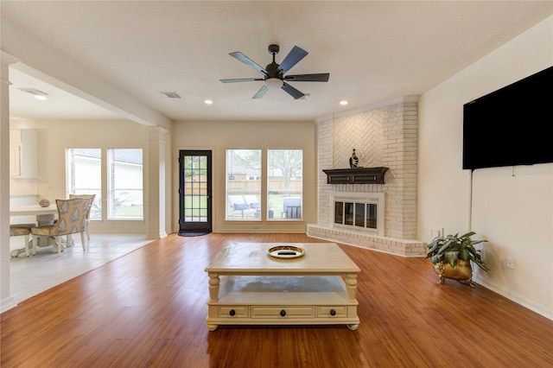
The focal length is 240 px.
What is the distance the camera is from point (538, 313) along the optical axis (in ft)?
7.51

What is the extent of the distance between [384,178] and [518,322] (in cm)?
277

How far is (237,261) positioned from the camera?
7.22 feet

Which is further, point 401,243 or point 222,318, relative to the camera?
point 401,243

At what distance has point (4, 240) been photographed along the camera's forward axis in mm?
2303

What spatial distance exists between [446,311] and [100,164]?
289 inches

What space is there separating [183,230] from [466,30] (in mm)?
6190

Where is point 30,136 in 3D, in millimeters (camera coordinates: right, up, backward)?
(-5951, 1140, -5727)

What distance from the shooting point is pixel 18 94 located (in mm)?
4238

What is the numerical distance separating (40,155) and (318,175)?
6904 millimetres

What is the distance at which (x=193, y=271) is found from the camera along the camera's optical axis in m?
3.33

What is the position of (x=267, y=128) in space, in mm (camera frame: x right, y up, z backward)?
(-228, 1402, -5953)

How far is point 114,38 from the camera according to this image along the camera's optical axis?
8.32ft

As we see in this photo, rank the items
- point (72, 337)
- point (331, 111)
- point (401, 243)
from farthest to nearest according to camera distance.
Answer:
point (331, 111)
point (401, 243)
point (72, 337)

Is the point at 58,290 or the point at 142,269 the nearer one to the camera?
the point at 58,290

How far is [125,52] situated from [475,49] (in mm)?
4101

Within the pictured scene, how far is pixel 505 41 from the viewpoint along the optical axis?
261 cm

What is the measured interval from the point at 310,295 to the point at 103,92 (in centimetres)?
402

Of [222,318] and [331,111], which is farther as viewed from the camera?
[331,111]

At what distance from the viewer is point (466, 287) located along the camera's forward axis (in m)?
2.89

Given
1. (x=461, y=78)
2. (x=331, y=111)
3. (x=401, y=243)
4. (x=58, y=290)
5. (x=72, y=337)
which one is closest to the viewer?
(x=72, y=337)

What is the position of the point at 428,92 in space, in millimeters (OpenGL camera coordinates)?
(2574, 1547, -4016)

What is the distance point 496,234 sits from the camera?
2.79m
